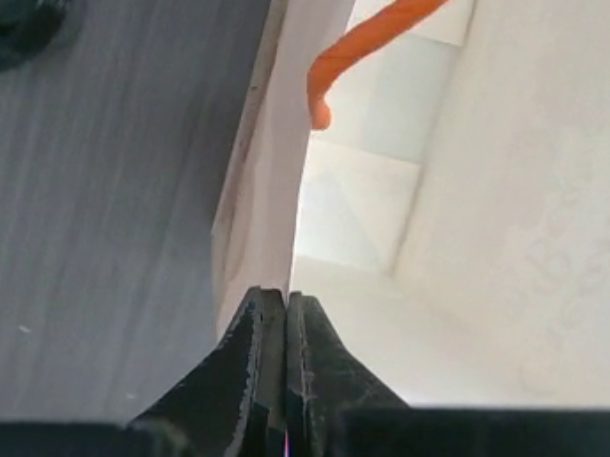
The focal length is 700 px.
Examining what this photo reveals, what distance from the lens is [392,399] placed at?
3.37 inches

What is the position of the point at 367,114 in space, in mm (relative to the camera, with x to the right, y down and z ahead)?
(35, -65, 393)

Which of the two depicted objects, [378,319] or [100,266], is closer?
[378,319]

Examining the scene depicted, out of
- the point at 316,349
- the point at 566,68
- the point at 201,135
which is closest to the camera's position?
the point at 316,349

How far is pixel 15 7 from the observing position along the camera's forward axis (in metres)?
0.35

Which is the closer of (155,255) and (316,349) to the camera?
(316,349)

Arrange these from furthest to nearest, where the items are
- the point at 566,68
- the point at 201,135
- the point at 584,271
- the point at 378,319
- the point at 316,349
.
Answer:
the point at 201,135, the point at 378,319, the point at 566,68, the point at 584,271, the point at 316,349

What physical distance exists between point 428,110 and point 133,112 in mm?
166

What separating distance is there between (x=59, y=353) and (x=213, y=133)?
0.512 feet

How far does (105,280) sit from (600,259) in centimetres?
26.2

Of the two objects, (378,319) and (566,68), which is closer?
(566,68)

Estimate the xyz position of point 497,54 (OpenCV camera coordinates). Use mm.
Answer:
(102, -92, 368)

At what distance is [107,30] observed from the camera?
37.6 cm

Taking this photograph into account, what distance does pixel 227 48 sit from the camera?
385 millimetres

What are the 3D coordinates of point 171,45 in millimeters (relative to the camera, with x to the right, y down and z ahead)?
(-74, -101, 381)

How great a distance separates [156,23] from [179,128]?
58 mm

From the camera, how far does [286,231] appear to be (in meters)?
0.15

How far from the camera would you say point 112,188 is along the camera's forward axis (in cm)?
39.1

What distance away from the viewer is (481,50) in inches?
14.91

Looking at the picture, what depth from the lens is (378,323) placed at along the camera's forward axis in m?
0.36

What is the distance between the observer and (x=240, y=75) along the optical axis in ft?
1.27

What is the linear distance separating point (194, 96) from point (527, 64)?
178 millimetres

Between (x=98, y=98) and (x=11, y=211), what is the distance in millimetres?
80
